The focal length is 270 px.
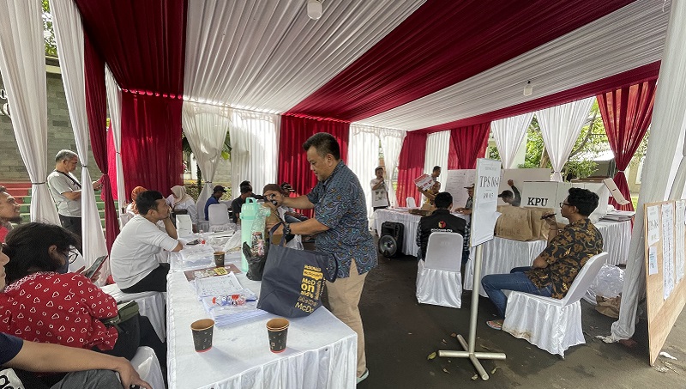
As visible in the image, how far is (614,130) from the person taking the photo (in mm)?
5195

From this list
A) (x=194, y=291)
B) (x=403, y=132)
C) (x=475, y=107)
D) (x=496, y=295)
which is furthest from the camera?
(x=403, y=132)

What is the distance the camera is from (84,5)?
237cm

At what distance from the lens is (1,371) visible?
27.6 inches

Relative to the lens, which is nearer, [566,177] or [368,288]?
[368,288]

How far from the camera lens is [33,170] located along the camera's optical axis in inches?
82.7

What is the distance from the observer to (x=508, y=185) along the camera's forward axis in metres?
4.39

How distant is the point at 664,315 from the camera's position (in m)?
2.35

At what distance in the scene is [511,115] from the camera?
653 centimetres

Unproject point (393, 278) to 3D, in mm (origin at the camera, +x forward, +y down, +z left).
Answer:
(3801, 1172, -700)

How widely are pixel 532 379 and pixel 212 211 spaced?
12.2 feet

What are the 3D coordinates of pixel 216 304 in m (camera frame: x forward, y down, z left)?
(1.30, 0.52, 0.60)

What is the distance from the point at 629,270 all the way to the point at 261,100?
5.54m

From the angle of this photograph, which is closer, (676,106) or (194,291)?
(194,291)

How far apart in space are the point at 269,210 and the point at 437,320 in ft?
6.85

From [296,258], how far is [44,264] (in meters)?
1.19

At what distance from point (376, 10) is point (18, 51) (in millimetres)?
2659

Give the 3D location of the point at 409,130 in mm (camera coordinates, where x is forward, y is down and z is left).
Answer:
(8555, -2019, -2087)

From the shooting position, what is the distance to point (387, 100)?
16.7 feet

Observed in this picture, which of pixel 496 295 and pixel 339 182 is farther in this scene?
pixel 496 295

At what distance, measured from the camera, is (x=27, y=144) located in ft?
6.65

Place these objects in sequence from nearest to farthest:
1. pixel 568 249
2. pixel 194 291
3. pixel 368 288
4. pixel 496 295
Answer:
pixel 194 291 → pixel 568 249 → pixel 496 295 → pixel 368 288

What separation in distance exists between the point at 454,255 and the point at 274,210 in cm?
205
